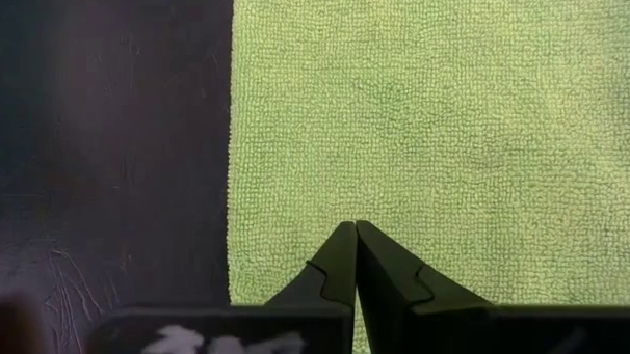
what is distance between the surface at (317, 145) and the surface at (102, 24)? around 11.5 centimetres
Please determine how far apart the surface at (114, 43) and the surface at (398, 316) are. around 16.4 centimetres
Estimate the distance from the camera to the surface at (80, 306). around 14.1 centimetres
